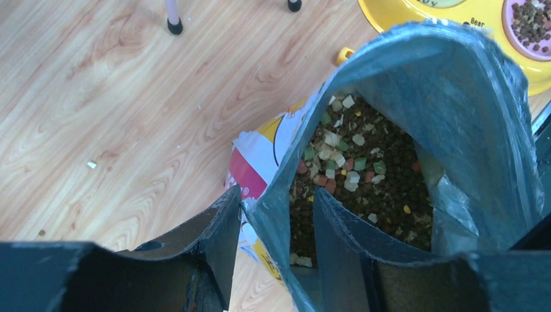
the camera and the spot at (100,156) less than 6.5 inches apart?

no

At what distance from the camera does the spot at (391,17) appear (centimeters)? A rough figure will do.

40 centimeters

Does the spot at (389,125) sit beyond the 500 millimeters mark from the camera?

no

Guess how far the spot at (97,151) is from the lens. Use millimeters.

396 millimeters

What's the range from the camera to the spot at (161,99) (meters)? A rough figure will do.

0.40 meters

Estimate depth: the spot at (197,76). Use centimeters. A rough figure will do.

40 centimeters

